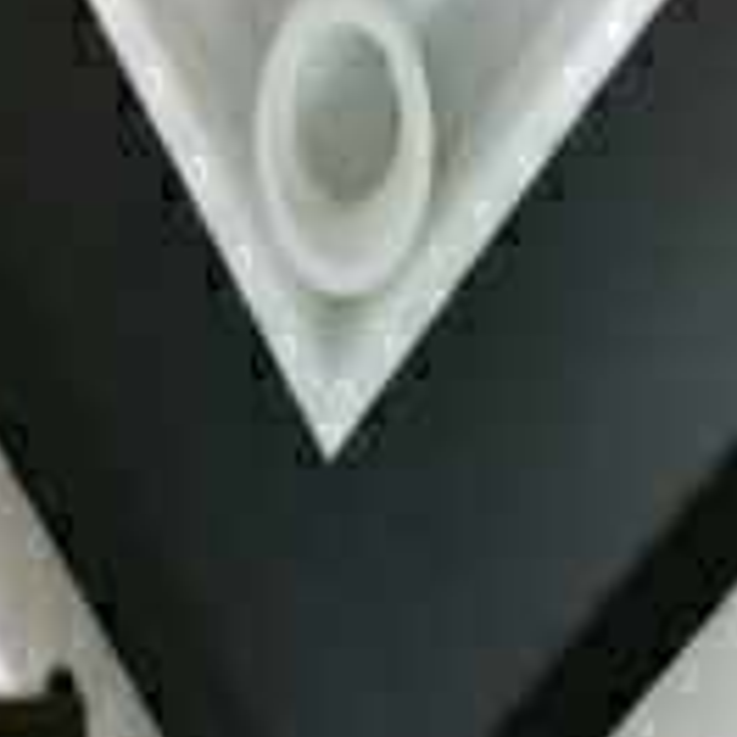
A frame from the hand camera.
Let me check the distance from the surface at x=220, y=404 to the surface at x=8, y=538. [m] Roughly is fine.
0.05 meters
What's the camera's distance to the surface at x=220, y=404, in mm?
197 millimeters
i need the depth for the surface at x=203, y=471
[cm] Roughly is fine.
20 centimeters
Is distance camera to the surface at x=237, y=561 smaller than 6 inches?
no
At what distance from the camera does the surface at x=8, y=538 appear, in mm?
190 millimeters
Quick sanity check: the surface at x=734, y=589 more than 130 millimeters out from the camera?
yes
